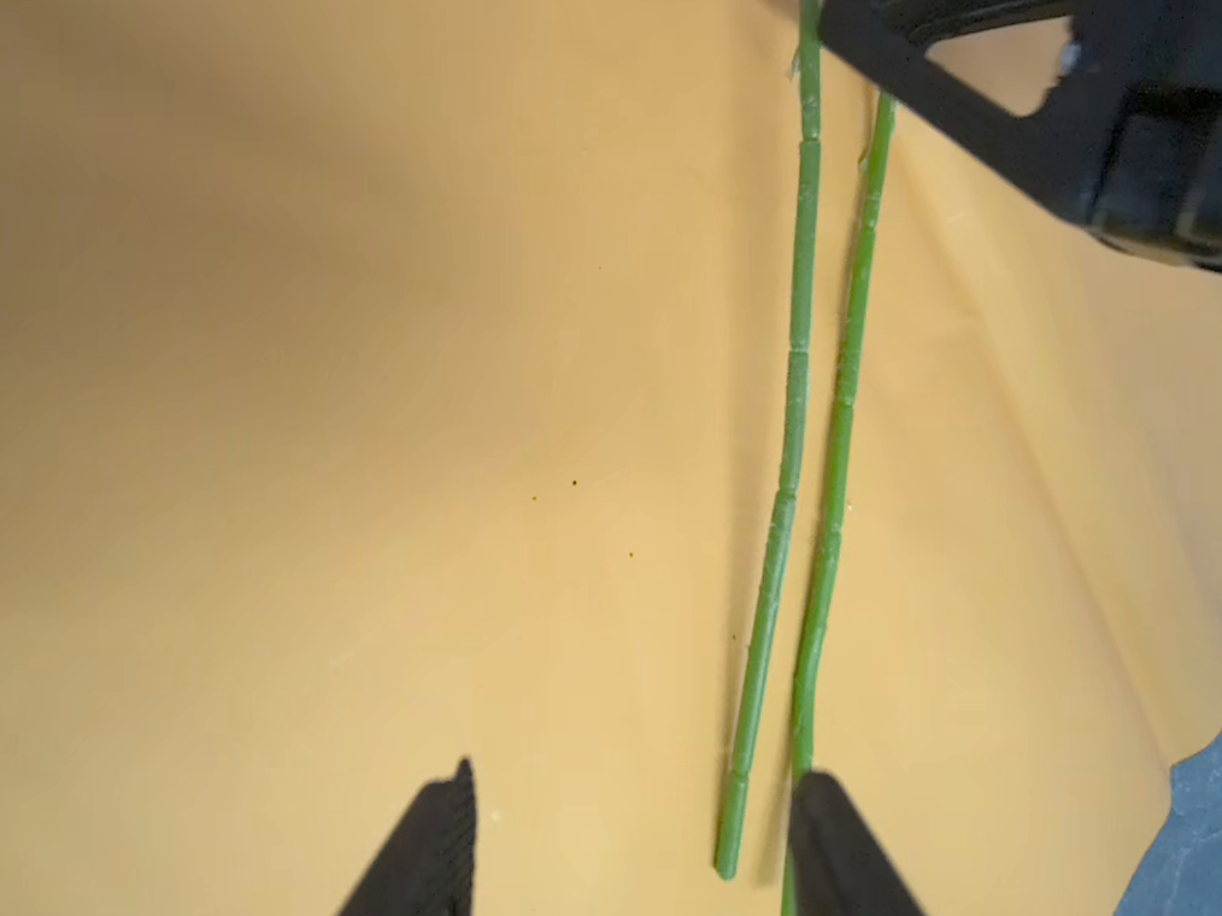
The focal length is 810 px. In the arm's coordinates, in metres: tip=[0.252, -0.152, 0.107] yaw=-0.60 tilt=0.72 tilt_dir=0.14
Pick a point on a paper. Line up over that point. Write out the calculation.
Paper: at (121, 183)
Spot straight below the gripper: (360, 617)
Offset right in the image: about -0.044 m
Offset up in the image: about 0.082 m
Image right, in the arm's axes = (cos(yaw), sin(yaw)) = (cos(-0.60), sin(-0.60)) = (0.825, -0.565)
Image up, in the arm's axes = (-sin(yaw), cos(yaw)) = (0.565, 0.825)
Move = offset right * image right + offset up * image up = -0.044 * (0.825, -0.565) + 0.082 * (0.565, 0.825) = (0.010, 0.093) m
Goal = tip + move = (0.252, -0.152) + (0.010, 0.093) = (0.262, -0.059) m
Distance to move = sqrt(0.010^2 + 0.093^2) = 0.094 m
Lined up before moving (within 0.02 m)? 0.094 >= 0.02, so no
